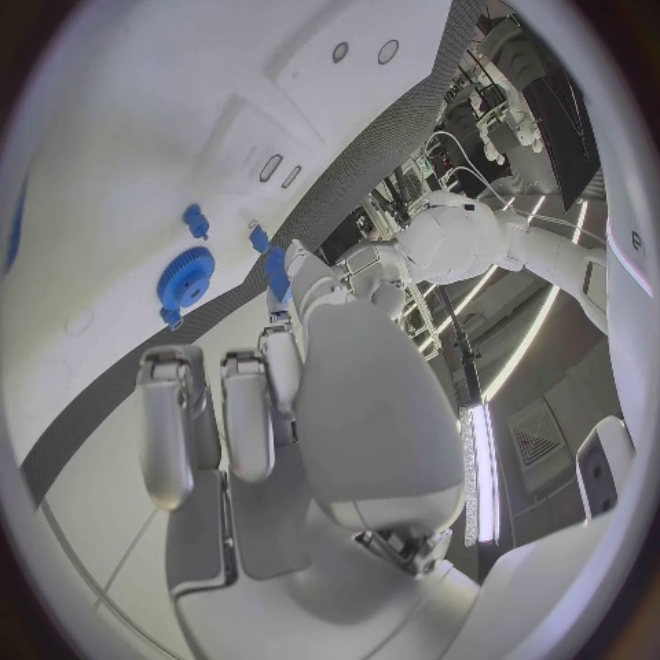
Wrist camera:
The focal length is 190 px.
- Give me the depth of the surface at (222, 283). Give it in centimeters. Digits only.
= 26
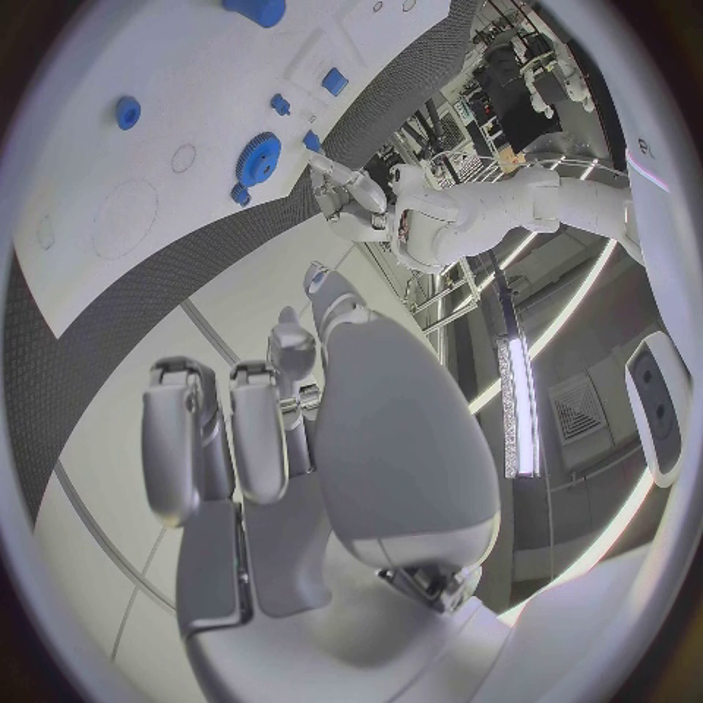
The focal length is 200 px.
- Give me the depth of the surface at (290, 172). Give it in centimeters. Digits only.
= 28
